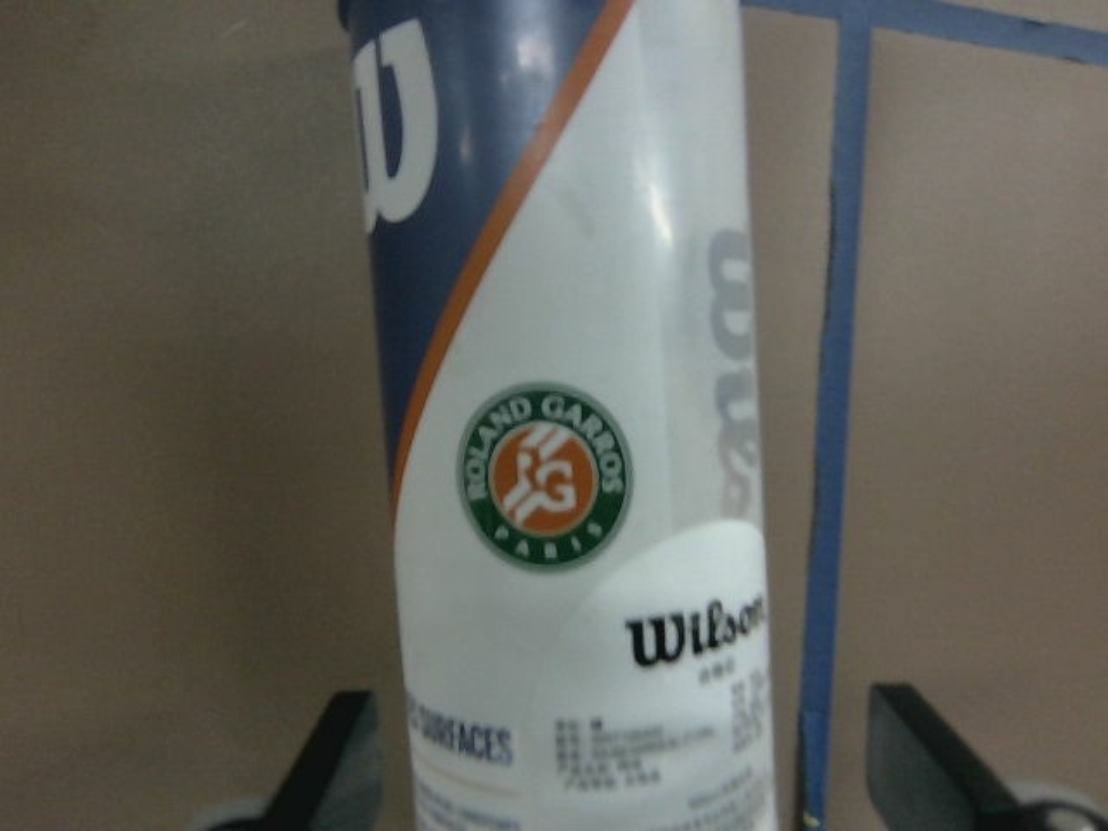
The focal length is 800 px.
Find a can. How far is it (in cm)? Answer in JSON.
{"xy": [556, 142], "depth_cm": 11.4}
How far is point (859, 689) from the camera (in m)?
0.227
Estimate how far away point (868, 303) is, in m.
0.221
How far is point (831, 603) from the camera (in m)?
0.224
